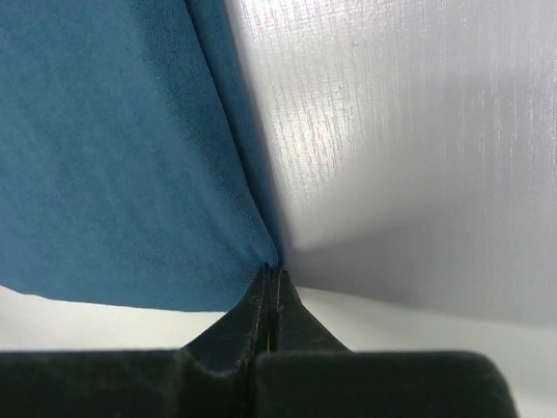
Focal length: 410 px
(1) Need depth of the spot at 242,178 from the camera. In centimeters, please. Roughly is fine. Reply in plain English.
Solution: 13 centimetres from the camera.
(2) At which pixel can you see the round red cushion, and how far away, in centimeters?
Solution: There isn't a round red cushion in this view.
(3) Locate the cloth with one point.
Solution: 82,130
(4) Which is the far one, the spot at 504,296 or the spot at 18,55? Reply in plain English.
Solution: The spot at 18,55 is farther.
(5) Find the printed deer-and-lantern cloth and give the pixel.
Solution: The camera can't see the printed deer-and-lantern cloth from here.
